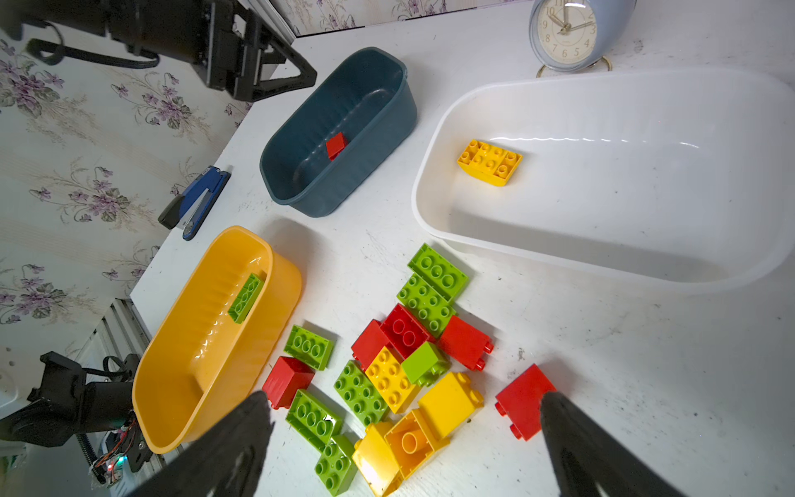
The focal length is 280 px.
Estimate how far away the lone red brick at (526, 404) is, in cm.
19.3
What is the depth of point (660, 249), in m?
0.222
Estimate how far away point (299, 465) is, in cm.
29.4
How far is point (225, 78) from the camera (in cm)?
24.1
